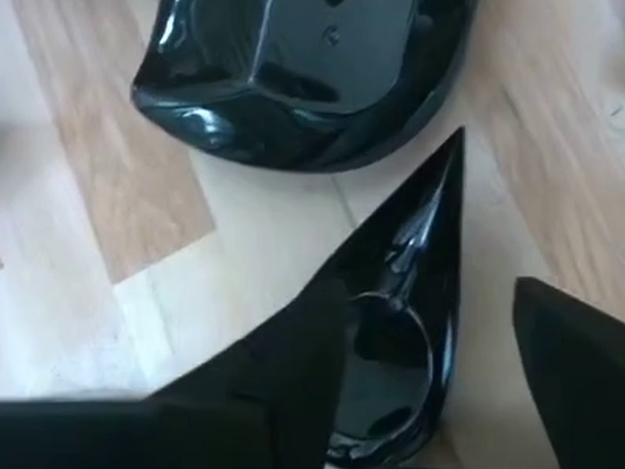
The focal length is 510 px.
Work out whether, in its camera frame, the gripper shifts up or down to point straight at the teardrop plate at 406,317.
Down, toward the teardrop plate at 406,317.
